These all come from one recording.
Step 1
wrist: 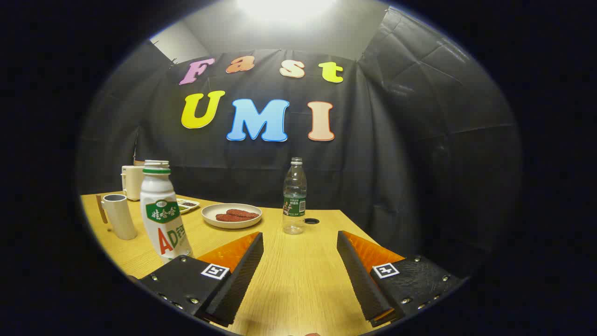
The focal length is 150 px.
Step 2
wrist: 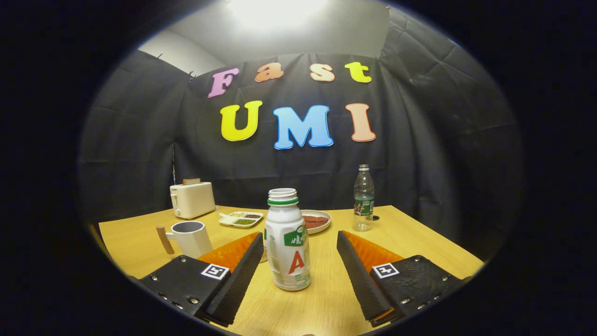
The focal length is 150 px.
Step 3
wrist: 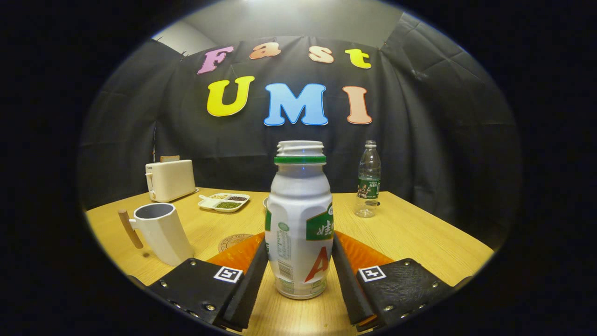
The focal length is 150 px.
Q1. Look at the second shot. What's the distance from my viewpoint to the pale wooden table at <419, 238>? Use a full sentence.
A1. The pale wooden table at <419, 238> sits 28.3 centimetres from the camera.

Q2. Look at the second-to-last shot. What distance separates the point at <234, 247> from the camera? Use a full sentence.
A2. Seen from the camera, the point at <234, 247> lies at a depth of 10.7 centimetres.

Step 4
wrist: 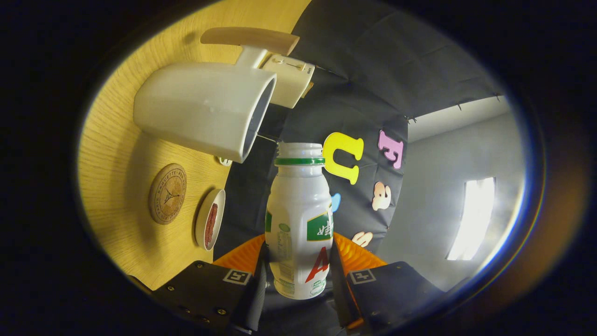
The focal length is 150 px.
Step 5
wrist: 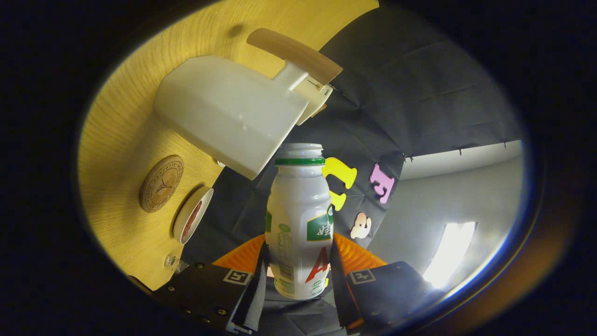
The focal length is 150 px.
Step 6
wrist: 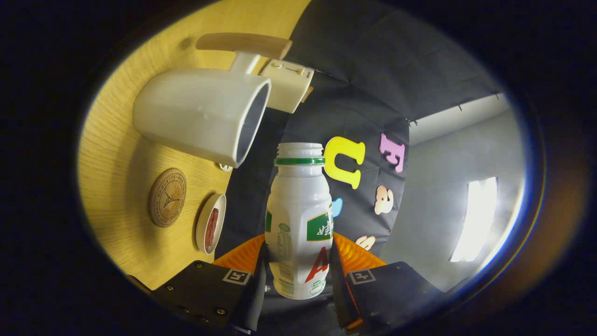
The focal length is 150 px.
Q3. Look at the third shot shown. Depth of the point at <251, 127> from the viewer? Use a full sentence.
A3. The point at <251, 127> lies at roughly 82.2 centimetres from the camera.

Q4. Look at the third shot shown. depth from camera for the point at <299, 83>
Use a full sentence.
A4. Relative to the camera, the point at <299, 83> sits at a depth of 78.6 centimetres.

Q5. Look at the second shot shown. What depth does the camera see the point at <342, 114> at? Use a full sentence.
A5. The depth of the point at <342, 114> is 89.3 centimetres.

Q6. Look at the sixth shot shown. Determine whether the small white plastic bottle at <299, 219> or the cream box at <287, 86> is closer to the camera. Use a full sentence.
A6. Measured from the camera, the closer of the small white plastic bottle at <299, 219> and the cream box at <287, 86> is the small white plastic bottle.

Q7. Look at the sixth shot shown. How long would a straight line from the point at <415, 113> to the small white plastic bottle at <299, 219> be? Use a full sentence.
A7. Going straight from the point at <415, 113> to the small white plastic bottle at <299, 219> covers 220.3 centimetres.

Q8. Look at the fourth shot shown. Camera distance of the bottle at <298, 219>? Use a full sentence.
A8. The depth of the bottle at <298, 219> is 9.7 centimetres.

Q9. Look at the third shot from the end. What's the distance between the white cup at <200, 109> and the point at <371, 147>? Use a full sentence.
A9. The distance of the white cup at <200, 109> from the point at <371, 147> is about 128.6 centimetres.

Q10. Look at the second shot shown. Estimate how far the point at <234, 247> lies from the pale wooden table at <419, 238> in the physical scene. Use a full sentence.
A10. Between the pale wooden table at <419, 238> and the point at <234, 247>, the distance is 43.1 centimetres.

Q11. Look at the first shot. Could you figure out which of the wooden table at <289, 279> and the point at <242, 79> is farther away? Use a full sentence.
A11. Comparing how far the wooden table at <289, 279> and the point at <242, 79> are from the camera, the farther is the point at <242, 79>.

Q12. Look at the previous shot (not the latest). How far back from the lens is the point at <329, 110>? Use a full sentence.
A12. Relative to the camera, the point at <329, 110> sits at a depth of 113.1 centimetres.

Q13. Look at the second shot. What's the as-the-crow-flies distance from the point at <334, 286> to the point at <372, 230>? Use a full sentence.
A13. From the point at <334, 286> to the point at <372, 230> it is 28.1 centimetres.

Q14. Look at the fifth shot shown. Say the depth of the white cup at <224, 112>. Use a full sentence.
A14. From the lens, the white cup at <224, 112> is about 7.7 centimetres away.

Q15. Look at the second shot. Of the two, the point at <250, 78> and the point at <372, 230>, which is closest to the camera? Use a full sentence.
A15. Weighing the point at <250, 78> against the point at <372, 230> for camera distance, the nearer is the point at <372, 230>.

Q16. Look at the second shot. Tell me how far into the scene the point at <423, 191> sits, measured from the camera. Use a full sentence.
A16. The camera sees the point at <423, 191> at a depth of 66.9 centimetres.

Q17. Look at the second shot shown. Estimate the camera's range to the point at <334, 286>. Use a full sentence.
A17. The camera sees the point at <334, 286> at a depth of 18.8 centimetres.

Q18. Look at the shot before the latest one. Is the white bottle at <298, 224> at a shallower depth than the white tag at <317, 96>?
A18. yes

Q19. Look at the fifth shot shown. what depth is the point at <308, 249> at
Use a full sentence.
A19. The z-distance from the camera to the point at <308, 249> is 10.0 centimetres.

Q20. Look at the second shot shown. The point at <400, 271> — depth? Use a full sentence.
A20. Looking through the camera, the point at <400, 271> is about 5.6 centimetres away.

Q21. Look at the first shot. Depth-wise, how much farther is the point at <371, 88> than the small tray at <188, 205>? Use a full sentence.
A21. Relative to the small tray at <188, 205>, the point at <371, 88> is further back by 30.8 centimetres.

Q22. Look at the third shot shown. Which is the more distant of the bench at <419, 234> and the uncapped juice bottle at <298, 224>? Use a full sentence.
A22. Comparing how far the bench at <419, 234> and the uncapped juice bottle at <298, 224> are from the camera, the farther is the bench.

